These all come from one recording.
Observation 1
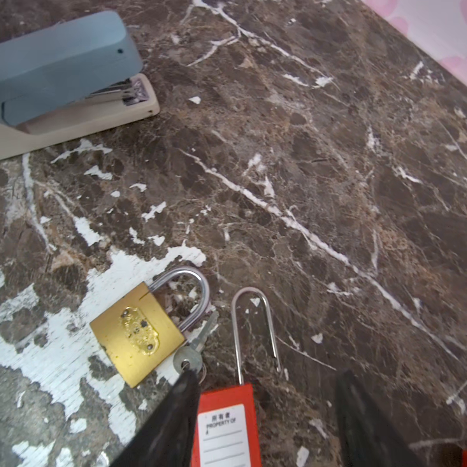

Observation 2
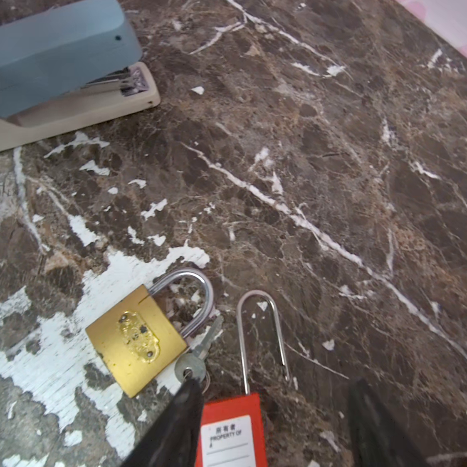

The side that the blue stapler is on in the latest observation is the left.
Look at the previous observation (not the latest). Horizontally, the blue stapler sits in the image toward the left.
